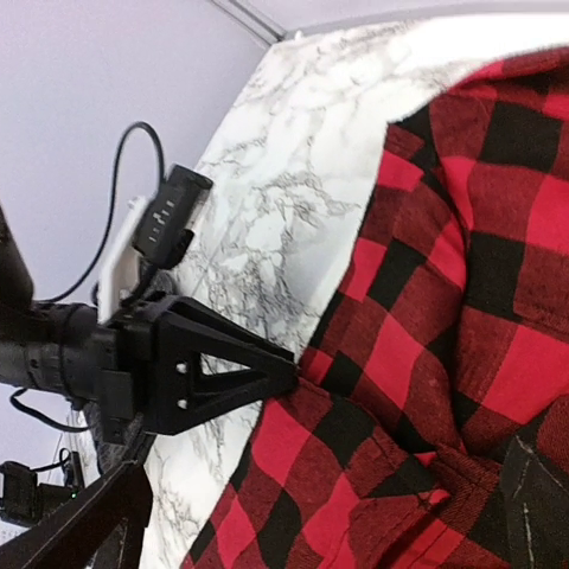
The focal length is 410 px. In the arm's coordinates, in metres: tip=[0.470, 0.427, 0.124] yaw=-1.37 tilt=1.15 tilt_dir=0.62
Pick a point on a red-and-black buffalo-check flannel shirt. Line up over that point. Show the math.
Red-and-black buffalo-check flannel shirt: pixel (519, 289)
Where the gripper would land: (455, 483)
Offset right in the picture ≈ 0.041 m
Offset up in the picture ≈ 0.079 m
Picture right, in the arm's axes = (cos(yaw), sin(yaw)) = (cos(-1.37), sin(-1.37)) = (0.199, -0.980)
Picture up, in the arm's axes = (-sin(yaw), cos(yaw)) = (0.980, 0.199)
Move = offset right × picture right + offset up × picture up = 0.041 × (0.199, -0.980) + 0.079 × (0.980, 0.199) = (0.086, -0.024) m
Goal = tip + move = (0.470, 0.427) + (0.086, -0.024) = (0.556, 0.403) m
Distance to move = √(0.086² + (-0.024)²) = 0.089 m
Already lined up (within 0.02 m)? 0.089 ≥ 0.02, so no
